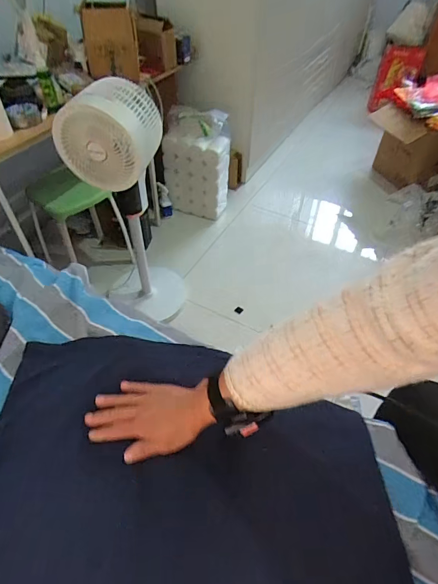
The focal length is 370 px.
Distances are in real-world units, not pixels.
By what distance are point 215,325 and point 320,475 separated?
42.45 inches

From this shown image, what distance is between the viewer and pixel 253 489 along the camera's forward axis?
50.8cm

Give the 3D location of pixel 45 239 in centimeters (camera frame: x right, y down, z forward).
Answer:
(-76.8, -23.1, 163.8)

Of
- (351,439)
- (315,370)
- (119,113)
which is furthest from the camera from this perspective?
(119,113)

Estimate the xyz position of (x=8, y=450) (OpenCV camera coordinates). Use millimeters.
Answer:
(-288, 217, 507)

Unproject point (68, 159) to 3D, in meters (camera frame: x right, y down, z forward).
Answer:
(-0.419, -0.368, 1.024)

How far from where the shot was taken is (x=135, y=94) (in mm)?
957

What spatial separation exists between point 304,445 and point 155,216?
156.2 cm

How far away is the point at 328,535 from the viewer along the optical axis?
0.476m

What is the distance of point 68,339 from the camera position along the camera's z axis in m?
0.631

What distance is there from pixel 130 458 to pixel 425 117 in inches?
83.36

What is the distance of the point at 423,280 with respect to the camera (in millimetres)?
310

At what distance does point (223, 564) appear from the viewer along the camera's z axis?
0.458 m

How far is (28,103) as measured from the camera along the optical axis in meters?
1.073

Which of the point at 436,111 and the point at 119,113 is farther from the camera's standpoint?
the point at 436,111

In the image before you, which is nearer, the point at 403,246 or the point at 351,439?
the point at 351,439

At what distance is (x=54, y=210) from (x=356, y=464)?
1258 millimetres

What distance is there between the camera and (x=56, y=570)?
428 mm

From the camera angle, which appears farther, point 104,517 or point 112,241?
point 112,241

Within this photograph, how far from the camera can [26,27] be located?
1011 mm

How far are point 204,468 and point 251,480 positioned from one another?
6.7 cm

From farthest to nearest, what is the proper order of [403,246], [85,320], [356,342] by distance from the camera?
1. [403,246]
2. [85,320]
3. [356,342]

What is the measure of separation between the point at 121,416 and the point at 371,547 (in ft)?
1.207
